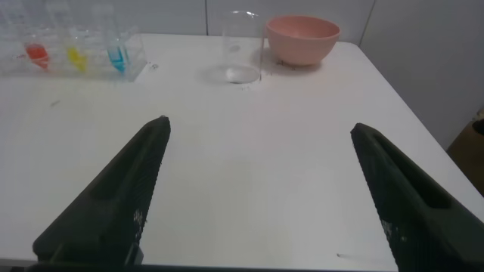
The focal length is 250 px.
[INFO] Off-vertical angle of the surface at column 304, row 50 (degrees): 20
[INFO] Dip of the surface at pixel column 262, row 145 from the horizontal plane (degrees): 0
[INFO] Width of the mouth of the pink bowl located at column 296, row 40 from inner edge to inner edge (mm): 141
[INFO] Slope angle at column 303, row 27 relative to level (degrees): 69
